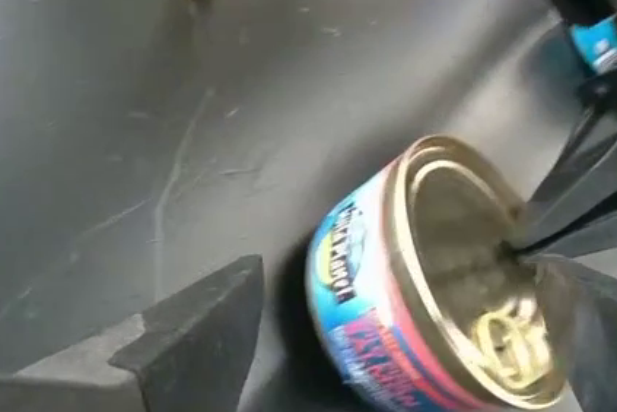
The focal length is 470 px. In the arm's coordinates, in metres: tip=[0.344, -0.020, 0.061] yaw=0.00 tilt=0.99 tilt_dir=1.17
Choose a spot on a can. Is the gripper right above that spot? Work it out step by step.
Can: pixel (422, 301)
Spot straight below the gripper: (318, 318)
Offset right in the image ≈ 0.014 m
Offset up in the image ≈ -0.002 m
Image right, in the arm's axes = (cos(yaw), sin(yaw)) = (cos(0.00), sin(0.00)) = (1.000, 0.000)
Image up, in the arm's axes = (-sin(yaw), cos(yaw)) = (0.000, 1.000)
Move = offset right × image right + offset up × image up = 0.014 × (1.000, 0.000) + (-0.002) × (0.000, 1.000) = (0.014, -0.002) m
Goal = tip + move = (0.344, -0.020) + (0.014, -0.002) = (0.358, -0.022) m
Length of the move = √(0.014² + (-0.002)²) = 0.014 m
Lined up (within 0.02 m)? 0.014 < 0.02, so yes
